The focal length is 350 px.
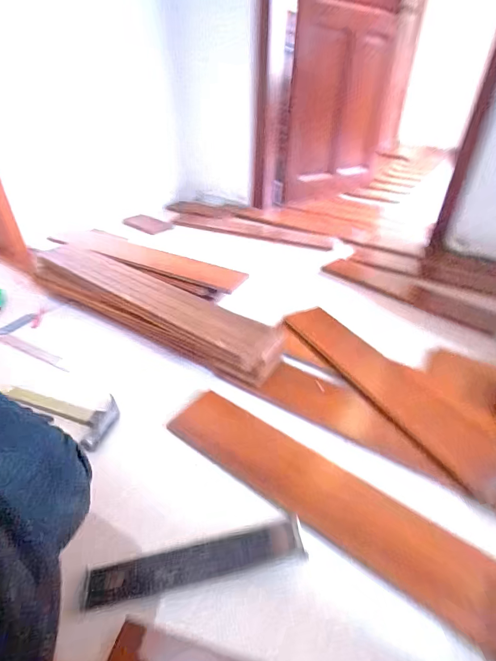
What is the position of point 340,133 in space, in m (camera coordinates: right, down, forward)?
(0.636, -1.349, 2.404)

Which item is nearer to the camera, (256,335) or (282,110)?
(256,335)

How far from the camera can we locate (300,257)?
5.294ft

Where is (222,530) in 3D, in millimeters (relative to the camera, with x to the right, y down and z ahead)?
(-41, 317, 554)

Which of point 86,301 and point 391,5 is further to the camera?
point 391,5

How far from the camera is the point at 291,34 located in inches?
66.11

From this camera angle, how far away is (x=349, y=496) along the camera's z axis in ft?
1.96

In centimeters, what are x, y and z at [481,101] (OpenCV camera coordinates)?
(88.2, -86.5, 132.2)

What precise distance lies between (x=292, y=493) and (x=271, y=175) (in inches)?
78.84

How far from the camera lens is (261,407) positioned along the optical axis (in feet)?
2.59

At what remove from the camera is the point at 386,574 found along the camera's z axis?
1.707 ft

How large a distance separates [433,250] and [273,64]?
4.052ft

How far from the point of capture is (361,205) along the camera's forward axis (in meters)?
2.18

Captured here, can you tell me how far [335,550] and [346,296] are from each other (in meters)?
1.01

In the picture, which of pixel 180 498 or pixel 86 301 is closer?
pixel 180 498

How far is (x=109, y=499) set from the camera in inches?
23.80

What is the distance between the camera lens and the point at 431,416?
0.89 metres

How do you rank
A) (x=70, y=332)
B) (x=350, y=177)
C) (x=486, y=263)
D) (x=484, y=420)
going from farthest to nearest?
1. (x=350, y=177)
2. (x=486, y=263)
3. (x=70, y=332)
4. (x=484, y=420)

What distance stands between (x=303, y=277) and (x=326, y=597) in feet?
4.17

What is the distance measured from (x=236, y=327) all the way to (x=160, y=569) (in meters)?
0.50

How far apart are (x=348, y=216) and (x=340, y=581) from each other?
2.04 meters

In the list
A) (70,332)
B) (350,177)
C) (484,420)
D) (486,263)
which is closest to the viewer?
(484,420)

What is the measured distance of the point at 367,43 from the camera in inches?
75.99
